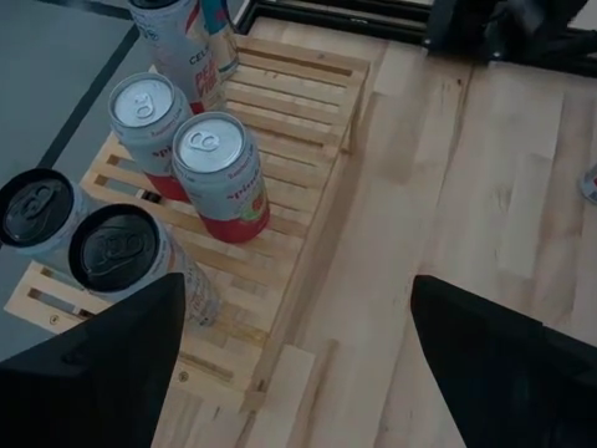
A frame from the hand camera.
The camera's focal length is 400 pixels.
Operator: whether the spot at [578, 131] is farther from the viewer than the spot at [35, 111]
Robot: no
Operator: Which one's nearer, the spot at [423, 32] or the spot at [5, 283]?
Robot: the spot at [423, 32]
Operator: Guess how far the spot at [222, 42] is from the lens. [cm]
Robot: ~42.8 centimeters
Operator: Tell me the distance between the camera and the spot at [435, 92]. [cm]
Robot: ~65.4 centimeters
Operator: distance from camera to the spot at [101, 110]? [cm]
Robot: ~175.2 centimeters
